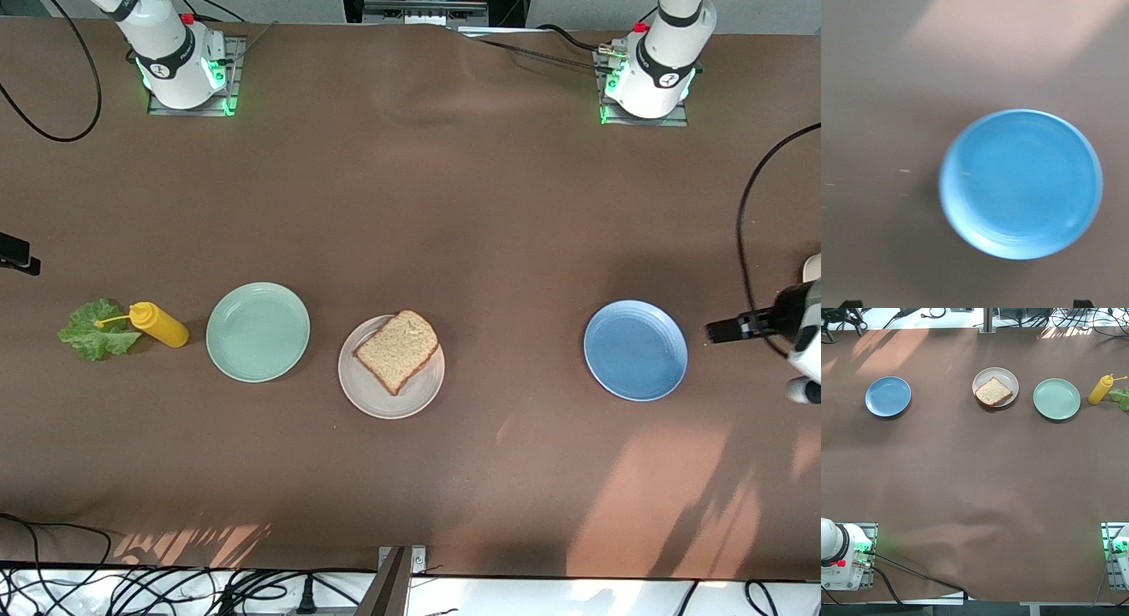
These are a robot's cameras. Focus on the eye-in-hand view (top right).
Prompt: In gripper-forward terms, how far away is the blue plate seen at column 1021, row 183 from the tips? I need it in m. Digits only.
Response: 0.30

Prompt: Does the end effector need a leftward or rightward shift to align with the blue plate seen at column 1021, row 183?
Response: right

